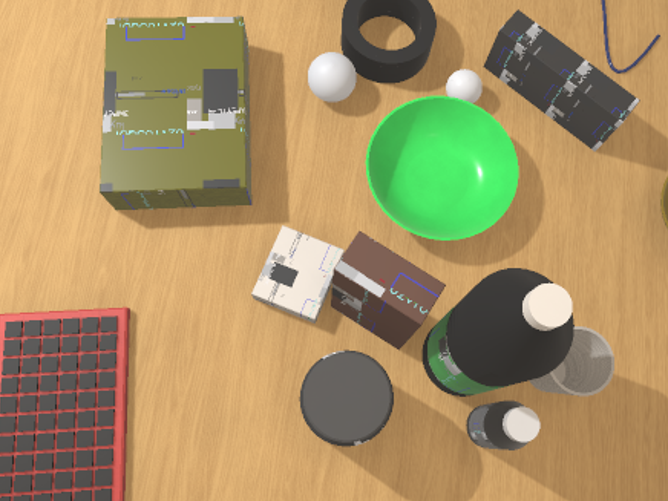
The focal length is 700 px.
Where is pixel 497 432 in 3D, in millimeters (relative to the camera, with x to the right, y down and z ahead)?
(150, 167, 630)

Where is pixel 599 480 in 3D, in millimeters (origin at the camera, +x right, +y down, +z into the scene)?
(284, 245, 727)

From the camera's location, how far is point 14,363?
735mm

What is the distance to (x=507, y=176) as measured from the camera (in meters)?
0.777

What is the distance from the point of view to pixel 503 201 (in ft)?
2.515

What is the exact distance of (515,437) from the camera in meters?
0.601

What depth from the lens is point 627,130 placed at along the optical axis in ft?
2.725

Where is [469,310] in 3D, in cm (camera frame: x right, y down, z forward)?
(10.5, 4.6, 53.0)

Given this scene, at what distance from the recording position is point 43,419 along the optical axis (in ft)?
2.367

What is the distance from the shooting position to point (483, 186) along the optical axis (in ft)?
2.621

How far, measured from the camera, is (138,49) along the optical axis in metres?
0.779

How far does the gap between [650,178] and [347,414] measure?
0.478 meters

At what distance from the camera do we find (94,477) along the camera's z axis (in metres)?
0.711
